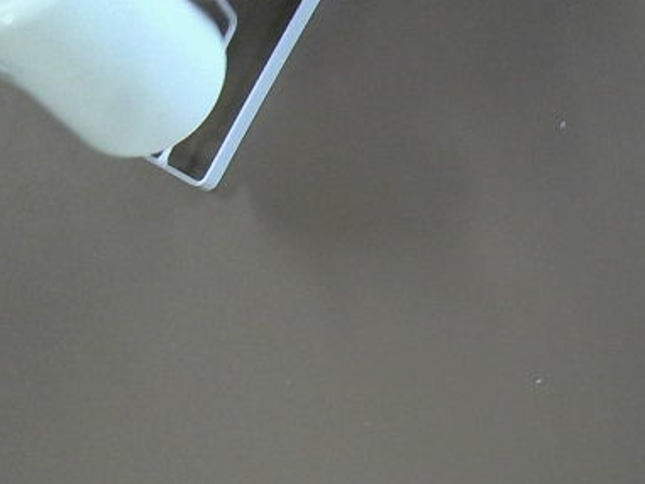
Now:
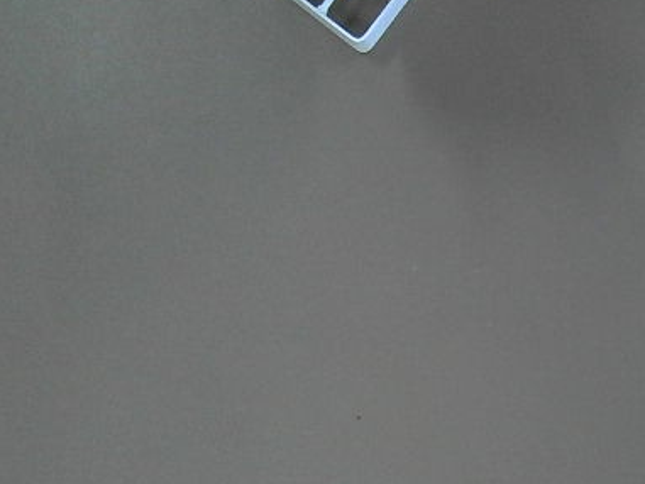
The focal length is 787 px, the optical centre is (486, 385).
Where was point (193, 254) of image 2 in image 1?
[83, 401]
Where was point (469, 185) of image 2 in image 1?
[327, 299]
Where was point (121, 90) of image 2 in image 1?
out of view
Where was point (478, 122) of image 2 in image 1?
[326, 240]
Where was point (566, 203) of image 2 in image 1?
[419, 303]
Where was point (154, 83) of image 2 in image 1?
[23, 248]
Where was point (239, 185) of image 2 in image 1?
[115, 331]
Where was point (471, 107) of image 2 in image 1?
[317, 227]
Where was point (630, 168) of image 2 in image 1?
[473, 261]
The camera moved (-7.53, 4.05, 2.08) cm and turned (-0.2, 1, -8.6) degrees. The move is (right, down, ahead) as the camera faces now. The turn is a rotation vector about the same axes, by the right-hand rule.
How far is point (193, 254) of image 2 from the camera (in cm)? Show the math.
In image 1: (83, 401)
Lens distortion: small
Without the rotation = (83, 401) rotated by (0.2, -1, 8.6) degrees = (68, 336)
Shift in x = 68 − 193 = -125 px
Pixels from centre = 68 − 486 = -418 px
Depth = (focal length × move right − pixels from centre × move ahead) / shift = (787 × (-7.53) − (-418) × 2.08) / (-125) = (-5926.11 − (-869.44)) / (-125) = -5056.67 / (-125) = 40.5 cm
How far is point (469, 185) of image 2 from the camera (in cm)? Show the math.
In image 1: (327, 299)
Lens distortion: small
Without the rotation = (327, 299) rotated by (0.2, -1, 8.6) degrees = (328, 272)
Shift in x = 328 − 469 = -141 px
Pixels from centre = 328 − 486 = -158 px
Depth = (focal length × move right − pixels from centre × move ahead) / shift = (787 × (-7.53) − (-158) × 2.08) / (-141) = (-5926.11 − (-328.64)) / (-141) = -5597.47 / (-141) = 39.7 cm
